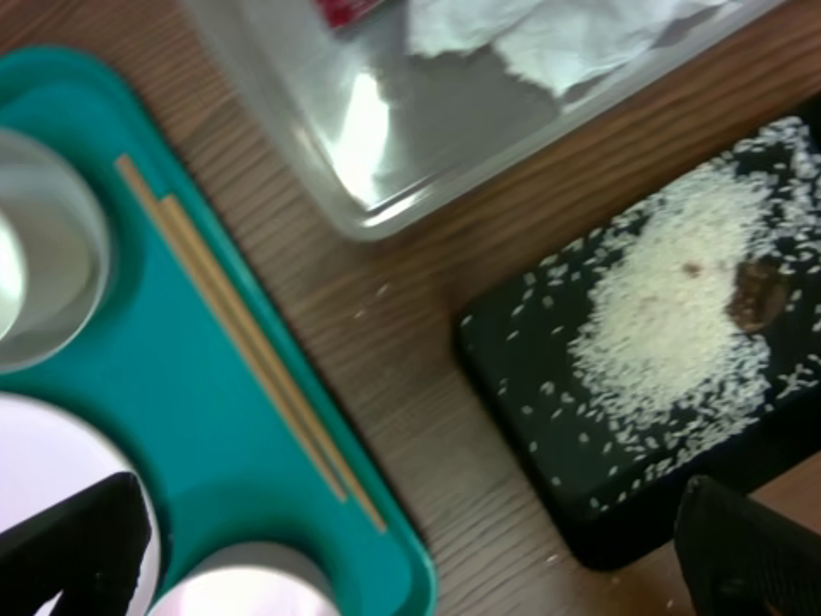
The side-to-side move that centers the gripper on the smaller white dish near (255, 580) is 8.6 cm to the left.
Measured sideways from the fingers, the position of the teal tray near (149, 375) is 15.6 cm to the left.
In the gripper frame, the vertical correction needed to align with the smaller white dish near (255, 580) is 19.5 cm down.
Counting only the direction the gripper points, the teal tray near (149, 375) is ahead of the jaw tips by 21.0 cm.
The smaller white dish near (255, 580) has a depth from the camera of 30.6 cm.
